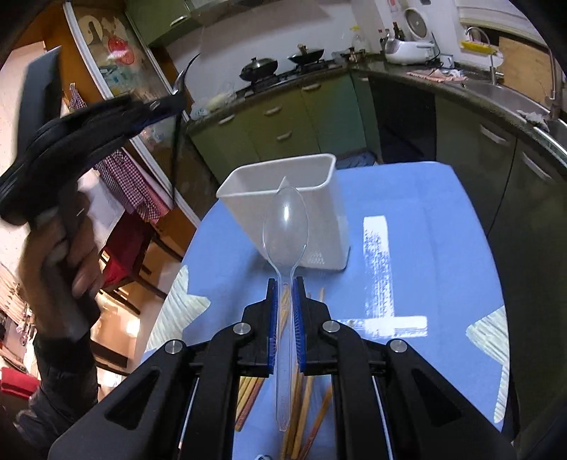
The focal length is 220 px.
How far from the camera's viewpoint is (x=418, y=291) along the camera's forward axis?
241 mm

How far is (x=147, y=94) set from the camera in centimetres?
101.9

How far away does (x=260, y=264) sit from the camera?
0.38 meters

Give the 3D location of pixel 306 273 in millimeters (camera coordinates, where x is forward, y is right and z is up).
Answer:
(331, 37, -62)

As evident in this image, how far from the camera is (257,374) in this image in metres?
0.07

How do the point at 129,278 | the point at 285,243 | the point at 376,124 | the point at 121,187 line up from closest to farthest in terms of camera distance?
the point at 285,243 < the point at 121,187 < the point at 129,278 < the point at 376,124

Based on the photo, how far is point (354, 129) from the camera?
153.4 centimetres

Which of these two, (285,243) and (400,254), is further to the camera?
(400,254)

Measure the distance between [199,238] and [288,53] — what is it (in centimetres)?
189.8

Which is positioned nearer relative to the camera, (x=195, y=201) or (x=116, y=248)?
(x=116, y=248)

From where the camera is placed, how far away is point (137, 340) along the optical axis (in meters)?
1.31

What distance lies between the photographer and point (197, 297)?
37.7 centimetres

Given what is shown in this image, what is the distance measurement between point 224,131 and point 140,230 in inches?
36.96

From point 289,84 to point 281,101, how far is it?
0.14 metres

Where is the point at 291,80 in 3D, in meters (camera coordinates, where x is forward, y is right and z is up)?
(1.253, 0.066, 1.070)

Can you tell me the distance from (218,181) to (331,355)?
185.2 cm

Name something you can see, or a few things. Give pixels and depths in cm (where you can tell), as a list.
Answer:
- white divided caddy [301, 184]
- clear plastic spoon [285, 223]
- blue table [443, 226]: 28.2 cm

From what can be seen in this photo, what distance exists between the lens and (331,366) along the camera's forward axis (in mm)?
66
